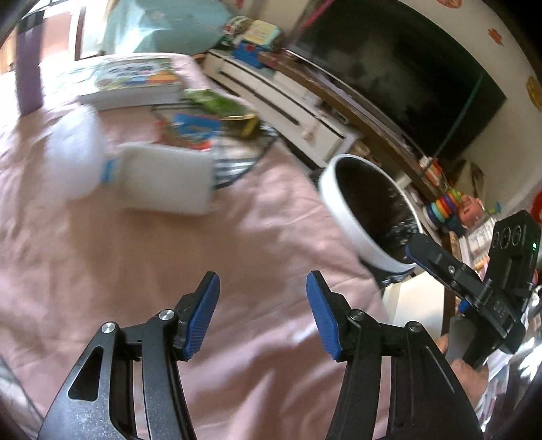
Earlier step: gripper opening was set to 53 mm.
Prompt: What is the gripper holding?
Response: The gripper isn't holding anything.

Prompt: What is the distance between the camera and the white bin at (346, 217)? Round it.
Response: Around 9 inches

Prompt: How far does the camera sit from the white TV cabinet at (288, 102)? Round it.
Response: Around 40 inches

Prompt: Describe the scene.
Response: A pale pinkish cloth-covered surface fills the middle of the view, with several motion-blurred items near its far end. Beyond it are a white cabinet, a large dark screen and a round bin. Black gripper fingers reach in from the bottom, and a hand holds a black device at the right.

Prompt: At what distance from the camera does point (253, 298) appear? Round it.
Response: Around 6 inches

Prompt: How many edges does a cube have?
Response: A cube has 12 edges.

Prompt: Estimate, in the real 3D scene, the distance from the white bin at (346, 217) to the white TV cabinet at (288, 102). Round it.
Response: Around 41 inches

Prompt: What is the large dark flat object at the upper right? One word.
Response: Television

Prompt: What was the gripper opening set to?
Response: It was set to 53 mm.

